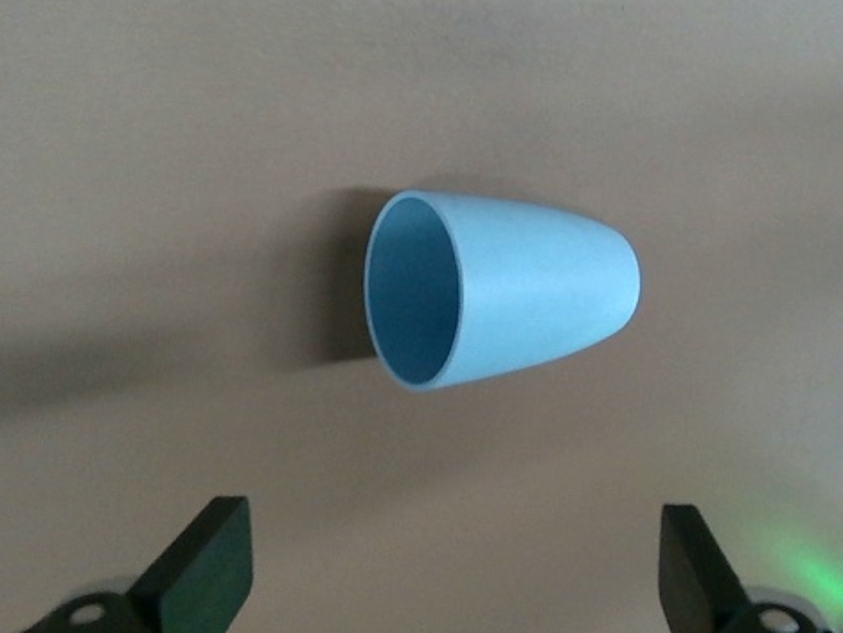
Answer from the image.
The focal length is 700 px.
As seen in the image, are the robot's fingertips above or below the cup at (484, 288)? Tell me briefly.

In the image, the robot's fingertips are below the cup at (484, 288).

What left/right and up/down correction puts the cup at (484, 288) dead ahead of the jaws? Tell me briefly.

0.005 m to the right and 0.054 m up to line up with the cup at (484, 288).

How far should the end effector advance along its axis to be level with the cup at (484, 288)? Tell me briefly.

0.059 m along the approach axis.

